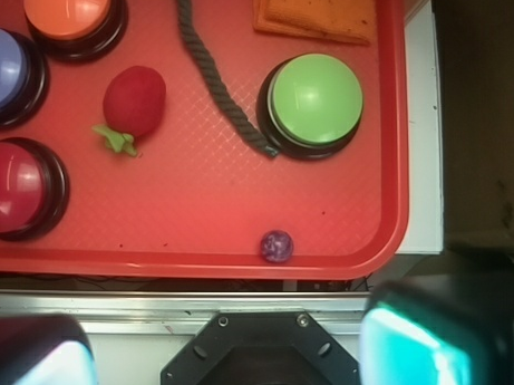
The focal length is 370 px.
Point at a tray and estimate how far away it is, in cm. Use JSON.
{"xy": [187, 208], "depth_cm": 29.9}
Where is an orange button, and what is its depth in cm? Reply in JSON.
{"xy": [66, 0], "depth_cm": 27.8}
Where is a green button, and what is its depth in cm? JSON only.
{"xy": [317, 93], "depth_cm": 27.6}
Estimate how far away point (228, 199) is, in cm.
30.0
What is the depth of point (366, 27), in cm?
30.1
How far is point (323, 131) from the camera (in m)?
0.279
